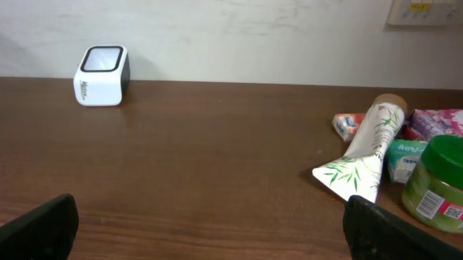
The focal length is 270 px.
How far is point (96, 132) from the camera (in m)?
0.45
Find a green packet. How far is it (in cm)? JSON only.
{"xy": [406, 149], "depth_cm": 35.6}
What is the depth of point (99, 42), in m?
0.61
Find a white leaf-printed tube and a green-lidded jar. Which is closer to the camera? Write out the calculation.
White leaf-printed tube: at (350, 175), depth ~ 31.5 cm
Green-lidded jar: at (436, 192), depth ~ 26.6 cm
Depths: 26.6 < 31.5
Closer to the camera: green-lidded jar
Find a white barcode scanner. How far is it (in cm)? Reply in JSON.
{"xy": [102, 77], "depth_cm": 50.4}
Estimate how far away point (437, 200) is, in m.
0.27
